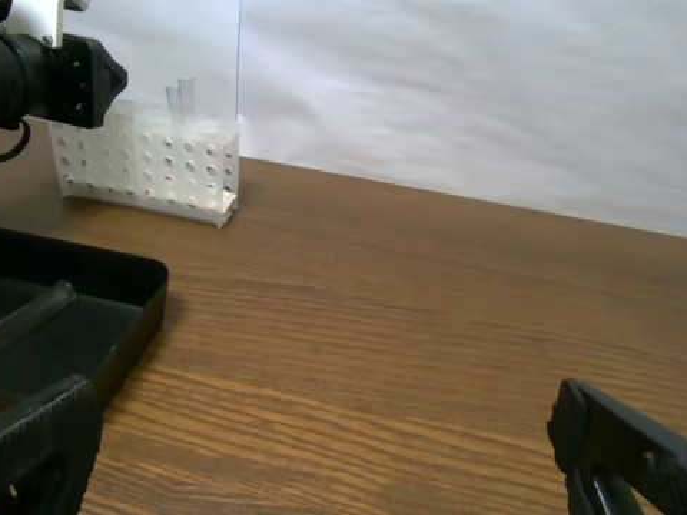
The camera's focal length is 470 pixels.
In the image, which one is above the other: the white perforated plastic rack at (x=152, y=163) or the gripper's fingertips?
The white perforated plastic rack at (x=152, y=163) appears above the gripper's fingertips in the image.
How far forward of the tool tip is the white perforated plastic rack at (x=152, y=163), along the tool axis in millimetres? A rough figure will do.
About 381 millimeters, forward only.
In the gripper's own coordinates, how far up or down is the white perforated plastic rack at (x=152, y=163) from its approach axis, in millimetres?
Move 61 millimeters down.
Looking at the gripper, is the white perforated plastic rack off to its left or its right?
Left, that's it.
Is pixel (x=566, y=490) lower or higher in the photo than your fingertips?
In the photo, pixel (x=566, y=490) appears lower than the fingertips.
